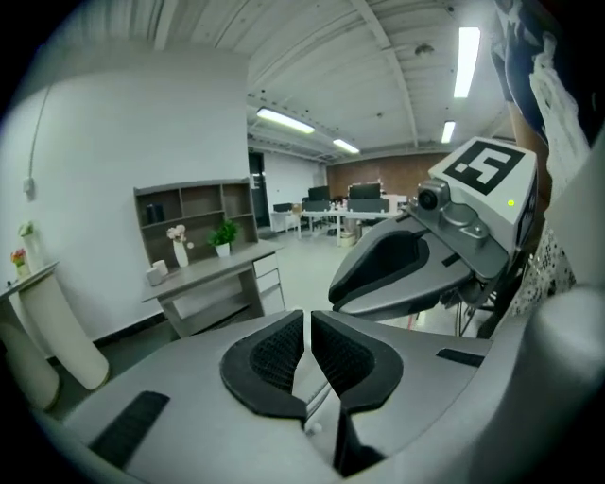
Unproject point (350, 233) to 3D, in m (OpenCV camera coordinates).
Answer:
(0.971, -0.177, 2.972)

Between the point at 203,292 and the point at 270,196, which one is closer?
the point at 203,292

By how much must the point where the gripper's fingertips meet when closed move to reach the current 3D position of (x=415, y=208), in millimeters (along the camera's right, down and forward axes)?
(98, -86, 6)

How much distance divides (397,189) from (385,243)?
534.3 centimetres

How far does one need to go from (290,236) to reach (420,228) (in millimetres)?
4008

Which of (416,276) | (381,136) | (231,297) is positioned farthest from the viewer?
(381,136)

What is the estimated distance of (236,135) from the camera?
1.068 meters

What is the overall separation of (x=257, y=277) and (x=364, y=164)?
17.479 ft

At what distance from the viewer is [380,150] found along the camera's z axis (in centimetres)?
405.3

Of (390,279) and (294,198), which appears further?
(294,198)

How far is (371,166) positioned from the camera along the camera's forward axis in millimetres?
4441

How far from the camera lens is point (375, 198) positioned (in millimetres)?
2281

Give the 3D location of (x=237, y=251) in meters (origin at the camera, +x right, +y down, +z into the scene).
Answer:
(-0.533, 0.077, 1.067)

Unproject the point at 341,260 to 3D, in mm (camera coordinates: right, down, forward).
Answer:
(638, 317, 2416)

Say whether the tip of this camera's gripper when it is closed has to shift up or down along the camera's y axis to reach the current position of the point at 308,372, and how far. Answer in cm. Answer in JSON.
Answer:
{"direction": "down", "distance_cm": 81.5}

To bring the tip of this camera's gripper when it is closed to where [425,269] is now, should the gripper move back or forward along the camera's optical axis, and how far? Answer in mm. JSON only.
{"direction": "back", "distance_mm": 33}

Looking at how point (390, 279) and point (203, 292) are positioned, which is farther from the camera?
point (203, 292)

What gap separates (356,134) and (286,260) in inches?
148.85

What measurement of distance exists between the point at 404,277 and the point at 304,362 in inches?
43.85

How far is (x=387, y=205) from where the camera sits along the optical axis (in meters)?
2.188

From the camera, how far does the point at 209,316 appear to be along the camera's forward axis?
36.59 inches

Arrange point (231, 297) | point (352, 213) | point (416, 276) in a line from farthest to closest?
point (352, 213)
point (231, 297)
point (416, 276)

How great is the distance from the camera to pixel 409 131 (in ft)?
8.657

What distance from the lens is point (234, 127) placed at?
1.032 meters

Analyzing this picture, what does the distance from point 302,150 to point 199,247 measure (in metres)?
4.633

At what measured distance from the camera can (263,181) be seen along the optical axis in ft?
13.398

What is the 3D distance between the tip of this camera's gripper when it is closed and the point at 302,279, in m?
1.904
